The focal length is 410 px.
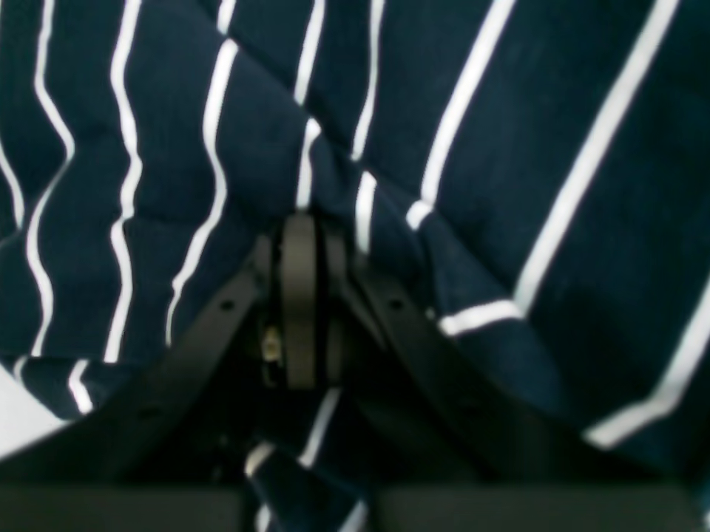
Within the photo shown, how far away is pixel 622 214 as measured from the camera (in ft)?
0.297

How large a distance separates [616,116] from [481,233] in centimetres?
3.5

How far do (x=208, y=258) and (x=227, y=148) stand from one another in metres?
0.036

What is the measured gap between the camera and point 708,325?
8.7 centimetres

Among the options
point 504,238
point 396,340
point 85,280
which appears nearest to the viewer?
point 396,340

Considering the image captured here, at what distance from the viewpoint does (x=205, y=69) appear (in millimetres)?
120

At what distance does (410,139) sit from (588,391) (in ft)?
0.240

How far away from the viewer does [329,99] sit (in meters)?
0.114

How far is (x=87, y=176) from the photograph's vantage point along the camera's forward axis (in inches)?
5.77

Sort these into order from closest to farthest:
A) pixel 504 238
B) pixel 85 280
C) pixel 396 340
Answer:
1. pixel 396 340
2. pixel 504 238
3. pixel 85 280

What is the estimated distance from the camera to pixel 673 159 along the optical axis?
0.086m

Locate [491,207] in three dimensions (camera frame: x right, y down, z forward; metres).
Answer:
(0.032, -0.014, 0.100)

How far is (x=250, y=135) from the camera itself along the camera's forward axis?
4.65 inches

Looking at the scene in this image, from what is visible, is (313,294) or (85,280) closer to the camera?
(313,294)

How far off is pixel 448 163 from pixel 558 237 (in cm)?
3.0

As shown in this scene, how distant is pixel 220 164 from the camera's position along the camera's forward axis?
0.124 m

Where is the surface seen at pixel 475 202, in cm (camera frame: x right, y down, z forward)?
(2.9, -1.5, 10.1)

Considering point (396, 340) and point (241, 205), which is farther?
point (241, 205)

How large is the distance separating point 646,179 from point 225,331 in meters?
0.089

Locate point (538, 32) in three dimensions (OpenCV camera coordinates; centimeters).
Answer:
(3.8, -4.9, 9.0)

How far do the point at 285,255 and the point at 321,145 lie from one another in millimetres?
37

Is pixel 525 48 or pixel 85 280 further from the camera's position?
pixel 85 280

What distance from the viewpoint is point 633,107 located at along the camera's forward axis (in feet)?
0.284
